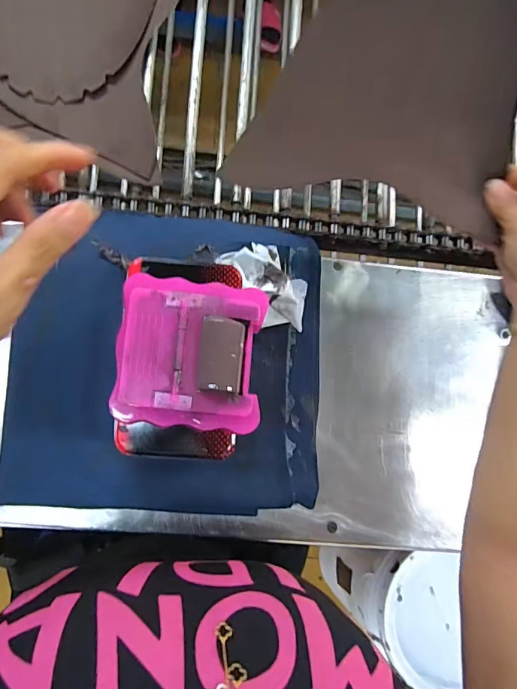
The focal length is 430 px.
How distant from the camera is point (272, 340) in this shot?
457 mm

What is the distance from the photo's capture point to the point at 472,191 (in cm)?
42.4

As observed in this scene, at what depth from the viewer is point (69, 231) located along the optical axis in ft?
0.614

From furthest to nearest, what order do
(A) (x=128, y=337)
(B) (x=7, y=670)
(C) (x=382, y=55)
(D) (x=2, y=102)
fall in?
(D) (x=2, y=102) > (C) (x=382, y=55) > (A) (x=128, y=337) > (B) (x=7, y=670)

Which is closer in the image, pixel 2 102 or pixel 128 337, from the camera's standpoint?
pixel 128 337

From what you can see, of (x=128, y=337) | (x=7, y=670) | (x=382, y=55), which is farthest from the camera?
(x=382, y=55)

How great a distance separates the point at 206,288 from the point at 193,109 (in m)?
0.292

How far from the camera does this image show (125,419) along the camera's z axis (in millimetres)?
289

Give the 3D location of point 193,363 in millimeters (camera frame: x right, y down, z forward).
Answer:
(-49, 14, 306)

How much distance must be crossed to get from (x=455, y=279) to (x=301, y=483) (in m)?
0.288

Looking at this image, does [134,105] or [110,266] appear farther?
[134,105]

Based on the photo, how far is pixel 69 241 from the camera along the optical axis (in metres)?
0.188

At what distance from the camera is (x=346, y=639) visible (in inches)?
9.74

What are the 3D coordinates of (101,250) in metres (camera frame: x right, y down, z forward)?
(-0.161, -0.094, 0.417)

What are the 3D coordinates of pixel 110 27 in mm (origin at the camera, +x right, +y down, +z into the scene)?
(-171, -359, 475)

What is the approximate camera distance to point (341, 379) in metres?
0.472

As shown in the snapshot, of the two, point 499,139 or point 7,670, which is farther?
point 499,139

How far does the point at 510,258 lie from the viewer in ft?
1.333

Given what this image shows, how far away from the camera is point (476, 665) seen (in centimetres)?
30.9

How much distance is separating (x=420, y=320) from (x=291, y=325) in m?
0.144

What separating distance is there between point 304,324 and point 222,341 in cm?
17.0

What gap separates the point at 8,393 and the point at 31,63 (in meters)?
0.364

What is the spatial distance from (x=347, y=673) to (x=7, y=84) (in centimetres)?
59.1
